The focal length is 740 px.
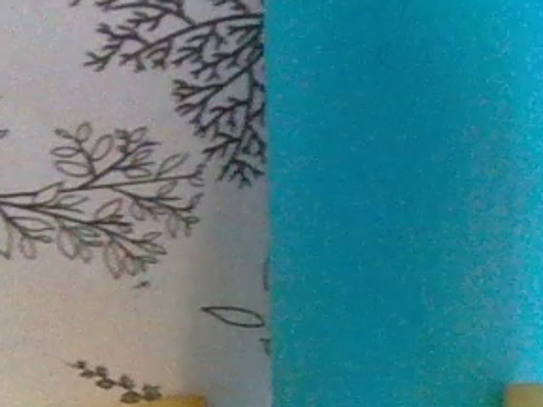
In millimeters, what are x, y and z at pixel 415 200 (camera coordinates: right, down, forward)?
(17, 0, 88)

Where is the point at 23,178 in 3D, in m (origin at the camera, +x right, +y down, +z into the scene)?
(-0.027, -0.003, 0.082)

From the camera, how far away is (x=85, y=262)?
0.087 m

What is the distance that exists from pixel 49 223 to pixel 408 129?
0.042 m

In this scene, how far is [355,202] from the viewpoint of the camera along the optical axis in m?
0.086

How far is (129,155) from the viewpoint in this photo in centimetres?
8.4

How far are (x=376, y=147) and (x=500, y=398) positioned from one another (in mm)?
40

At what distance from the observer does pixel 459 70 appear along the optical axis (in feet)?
0.274

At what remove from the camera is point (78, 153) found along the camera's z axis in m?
0.083

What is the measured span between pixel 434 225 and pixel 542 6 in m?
0.029

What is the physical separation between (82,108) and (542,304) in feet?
0.205

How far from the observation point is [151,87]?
82 millimetres

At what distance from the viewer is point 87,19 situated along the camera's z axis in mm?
78

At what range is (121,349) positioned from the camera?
3.59 inches

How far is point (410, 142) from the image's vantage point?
0.085 m

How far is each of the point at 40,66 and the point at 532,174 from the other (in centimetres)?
5.9

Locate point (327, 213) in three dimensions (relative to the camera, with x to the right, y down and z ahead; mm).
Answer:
(7, 1, 86)
